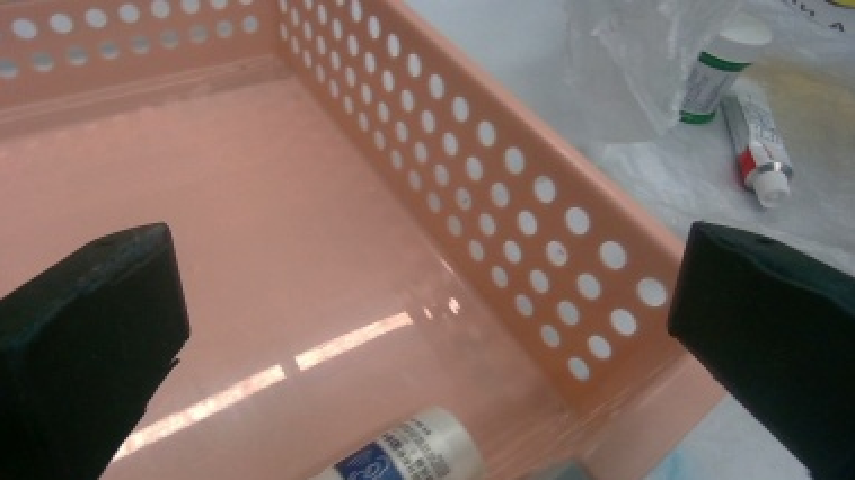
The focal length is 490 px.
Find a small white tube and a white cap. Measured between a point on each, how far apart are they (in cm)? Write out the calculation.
Small white tube: at (756, 140), depth ≈ 27.9 cm
White cap: at (770, 183), depth ≈ 25.9 cm
Offset in the image plane ≈ 2.9 cm
Depth offset = 27.9 − 25.9 = 2.0 cm
Straight-line distance = √(offset in the image plane² + depth offset²) = √(2.9² + 2.0²) = 3.5 cm
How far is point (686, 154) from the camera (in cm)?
28.7
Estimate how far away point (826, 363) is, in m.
0.06
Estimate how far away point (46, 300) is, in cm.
5.9
